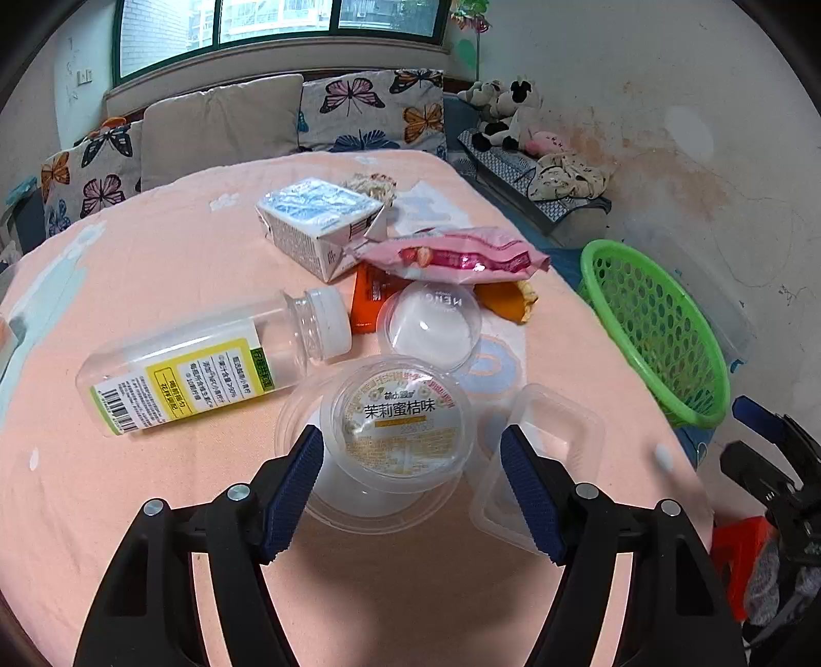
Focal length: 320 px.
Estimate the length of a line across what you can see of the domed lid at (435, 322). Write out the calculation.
Real span ≈ 6.9 cm
Opposite edges: (386, 304), (479, 338)
Apparent span = √((479 − 386)² + (338 − 304)²) = 99 px
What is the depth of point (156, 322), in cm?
18.9
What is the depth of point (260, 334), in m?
0.14
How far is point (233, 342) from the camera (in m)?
0.13
